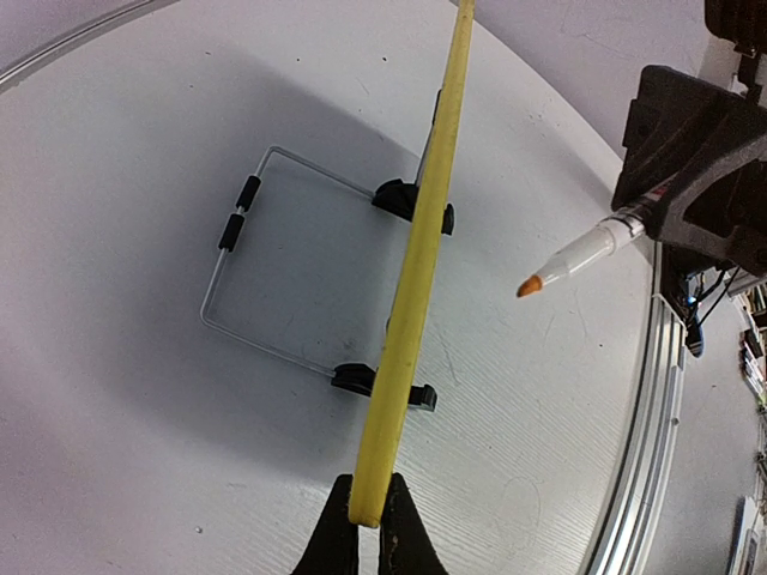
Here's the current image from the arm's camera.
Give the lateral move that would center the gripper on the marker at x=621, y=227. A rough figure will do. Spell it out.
right by seven centimetres
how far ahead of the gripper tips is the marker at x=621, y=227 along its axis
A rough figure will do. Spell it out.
four centimetres
